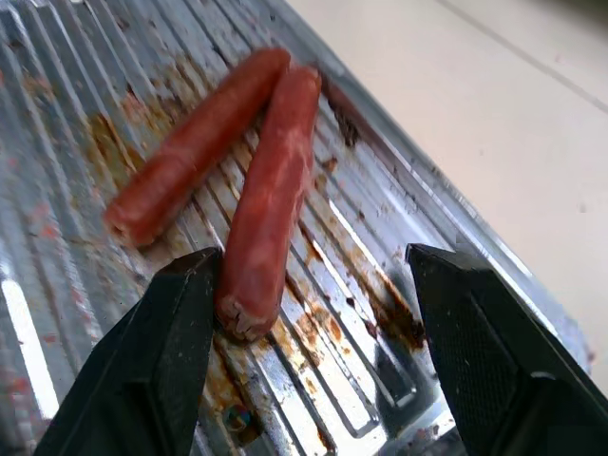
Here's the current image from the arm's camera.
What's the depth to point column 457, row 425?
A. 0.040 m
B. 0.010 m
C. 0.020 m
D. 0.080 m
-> D
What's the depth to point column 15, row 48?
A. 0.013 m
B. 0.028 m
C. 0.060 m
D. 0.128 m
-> D
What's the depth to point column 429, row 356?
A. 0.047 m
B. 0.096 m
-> B
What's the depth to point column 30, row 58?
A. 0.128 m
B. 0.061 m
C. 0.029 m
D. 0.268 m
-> A
